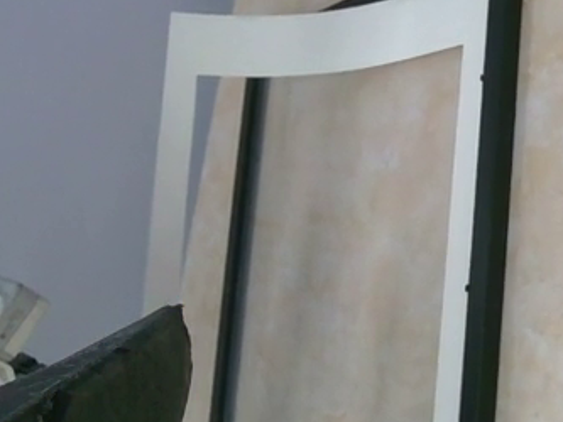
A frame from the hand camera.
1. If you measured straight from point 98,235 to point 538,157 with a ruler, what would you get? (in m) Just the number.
0.545
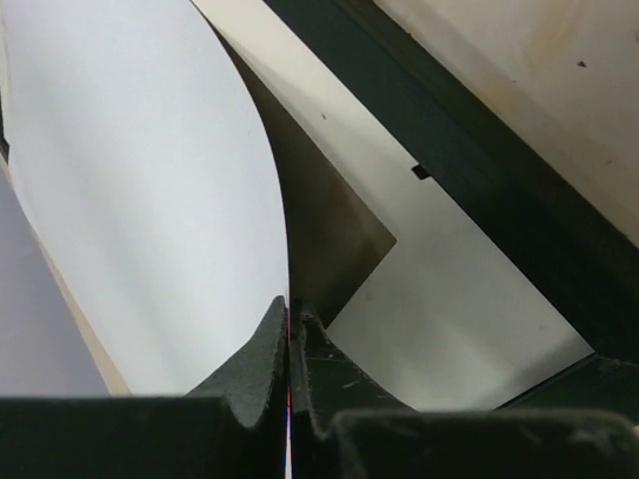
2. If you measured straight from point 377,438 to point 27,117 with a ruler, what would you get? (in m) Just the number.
0.440
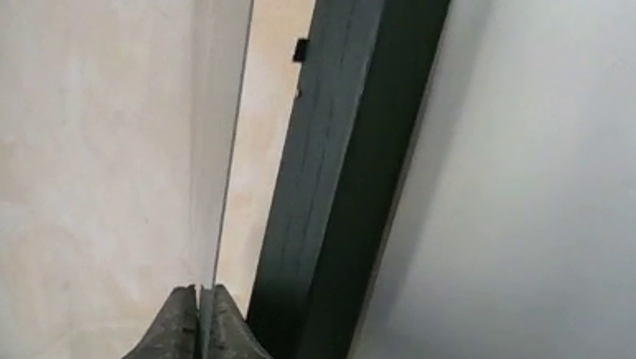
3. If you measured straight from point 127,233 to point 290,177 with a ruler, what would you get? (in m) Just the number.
0.095
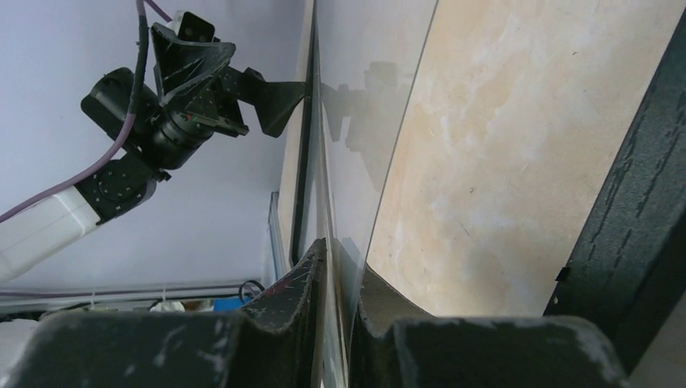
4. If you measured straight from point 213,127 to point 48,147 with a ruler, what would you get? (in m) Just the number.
0.359
